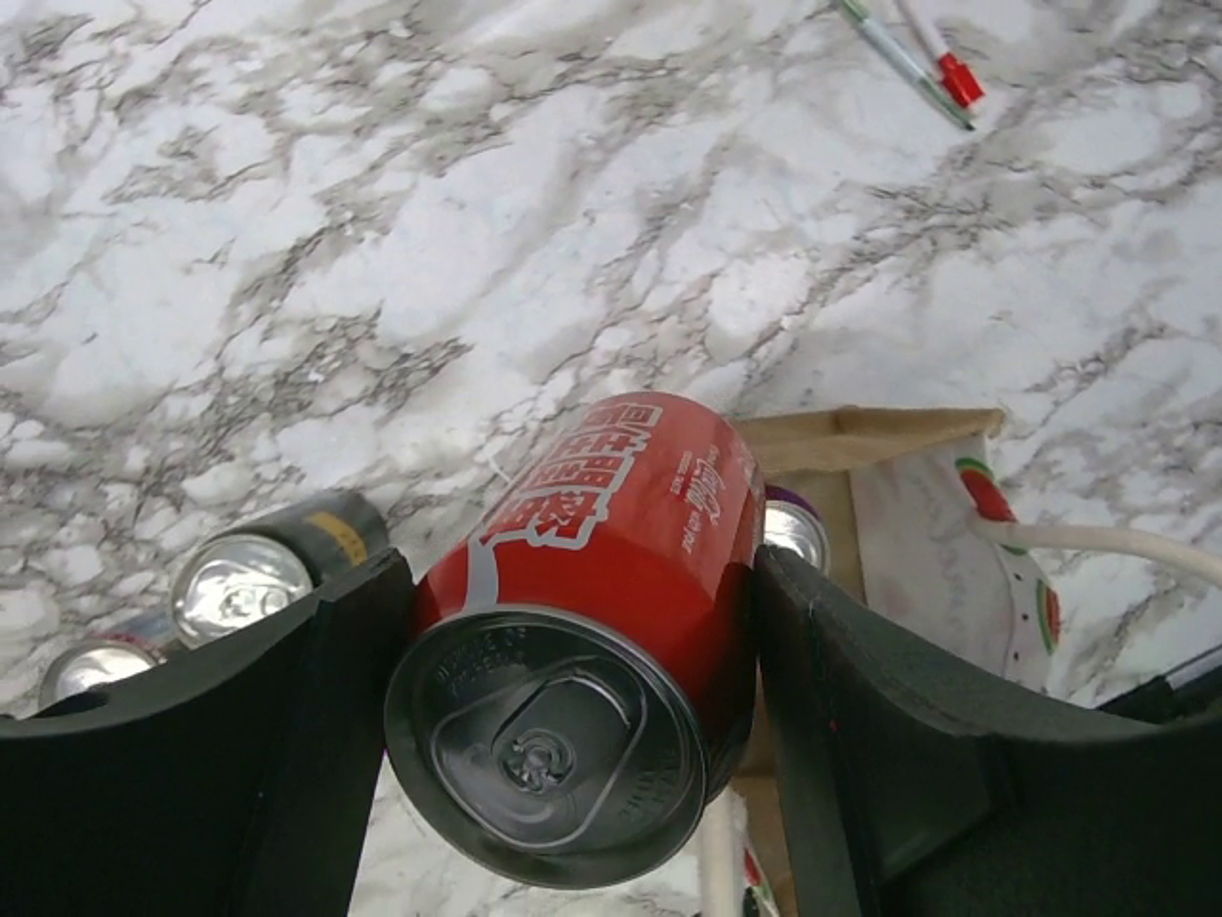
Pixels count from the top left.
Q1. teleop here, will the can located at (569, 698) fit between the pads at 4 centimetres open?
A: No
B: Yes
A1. A

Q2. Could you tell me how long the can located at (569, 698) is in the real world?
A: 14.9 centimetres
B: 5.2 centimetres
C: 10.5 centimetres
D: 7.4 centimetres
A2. C

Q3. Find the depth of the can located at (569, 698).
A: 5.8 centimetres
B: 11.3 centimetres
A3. B

